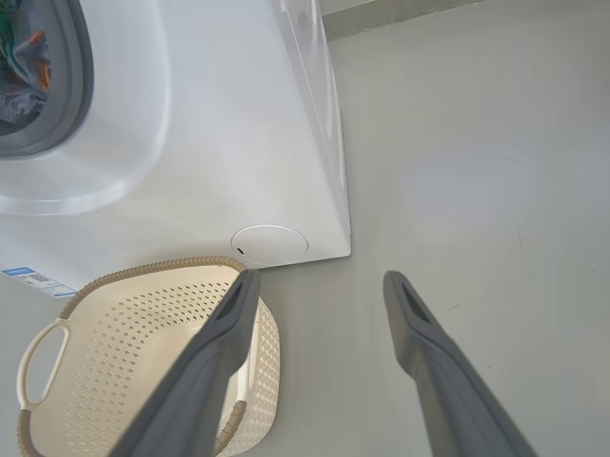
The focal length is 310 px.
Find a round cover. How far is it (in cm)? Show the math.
Position in the image: (269, 245)
Edge pixels: (231, 245), (308, 245)
Size in the image = 308 − 231 = 77 px
Actual size ≈ 10.3 cm
Distance from the camera = focal length × actual size ÷ size in the image = 310 × 10.3 ÷ 77 = 41.5 cm
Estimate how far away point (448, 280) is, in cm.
40.3
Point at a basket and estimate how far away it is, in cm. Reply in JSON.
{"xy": [128, 331], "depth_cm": 44.1}
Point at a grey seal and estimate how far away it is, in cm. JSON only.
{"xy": [76, 95], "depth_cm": 25.9}
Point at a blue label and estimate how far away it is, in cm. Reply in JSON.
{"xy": [35, 279], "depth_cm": 50.1}
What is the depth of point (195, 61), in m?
0.222
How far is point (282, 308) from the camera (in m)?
0.445
